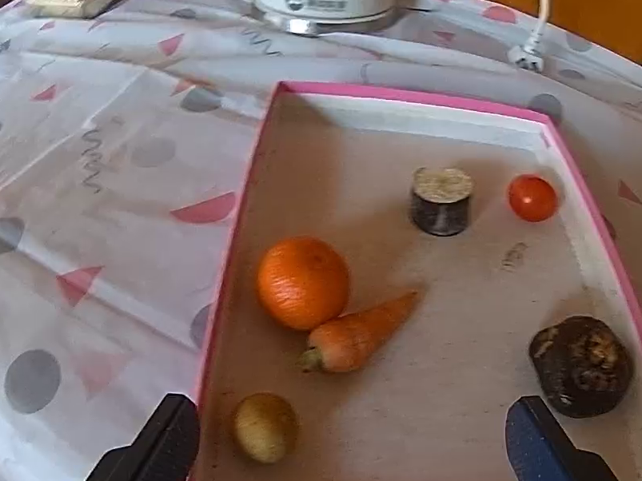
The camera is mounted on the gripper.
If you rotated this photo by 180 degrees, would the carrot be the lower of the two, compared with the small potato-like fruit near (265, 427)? Yes.
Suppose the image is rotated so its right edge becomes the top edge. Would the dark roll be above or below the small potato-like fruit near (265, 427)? Above.
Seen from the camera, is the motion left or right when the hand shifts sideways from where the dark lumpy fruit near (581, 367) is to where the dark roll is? Left.
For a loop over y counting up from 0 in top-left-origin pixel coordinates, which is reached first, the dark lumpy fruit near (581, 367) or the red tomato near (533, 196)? The red tomato.
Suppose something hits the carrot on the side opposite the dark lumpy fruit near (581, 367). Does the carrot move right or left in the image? Right.
